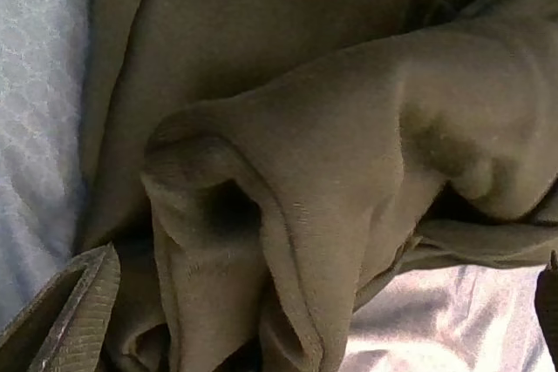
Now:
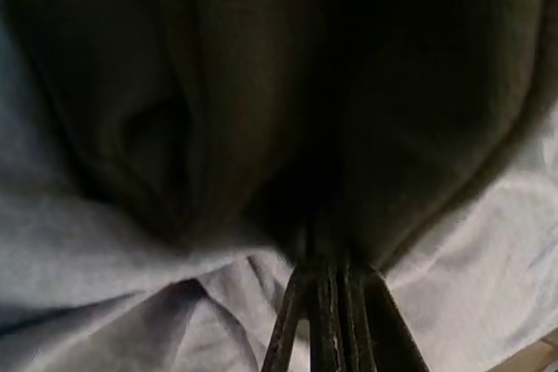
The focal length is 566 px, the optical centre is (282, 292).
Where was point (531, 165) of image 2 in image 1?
[424, 333]
